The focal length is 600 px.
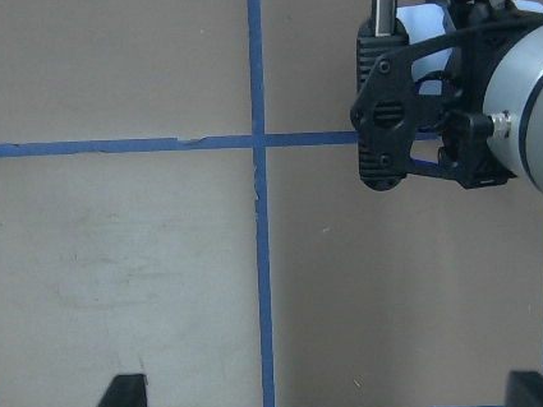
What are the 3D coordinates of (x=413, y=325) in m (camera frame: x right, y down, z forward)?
(0.119, 0.103, 0.493)

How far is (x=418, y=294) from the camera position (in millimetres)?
490

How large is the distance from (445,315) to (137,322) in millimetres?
256

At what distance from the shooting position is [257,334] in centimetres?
49.3

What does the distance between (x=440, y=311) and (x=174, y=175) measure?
245 millimetres

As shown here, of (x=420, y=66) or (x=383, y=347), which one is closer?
(x=420, y=66)

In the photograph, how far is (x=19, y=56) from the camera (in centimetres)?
46.6

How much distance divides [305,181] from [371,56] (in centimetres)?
17.9

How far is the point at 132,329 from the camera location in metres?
0.492

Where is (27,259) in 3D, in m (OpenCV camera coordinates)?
(-0.197, 0.046, 0.484)

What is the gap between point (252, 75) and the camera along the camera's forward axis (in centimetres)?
46.9

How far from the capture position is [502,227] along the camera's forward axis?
0.484 meters

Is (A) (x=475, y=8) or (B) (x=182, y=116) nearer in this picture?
(A) (x=475, y=8)

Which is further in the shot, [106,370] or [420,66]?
[106,370]

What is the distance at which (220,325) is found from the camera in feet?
1.615

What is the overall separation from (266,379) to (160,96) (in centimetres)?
24.7

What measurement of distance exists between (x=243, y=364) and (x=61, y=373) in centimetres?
15.2

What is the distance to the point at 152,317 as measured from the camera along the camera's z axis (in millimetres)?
491

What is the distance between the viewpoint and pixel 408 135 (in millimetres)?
314

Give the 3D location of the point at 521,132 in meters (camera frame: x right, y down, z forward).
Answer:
(0.101, -0.029, 0.242)

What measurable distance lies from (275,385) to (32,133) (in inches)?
11.15
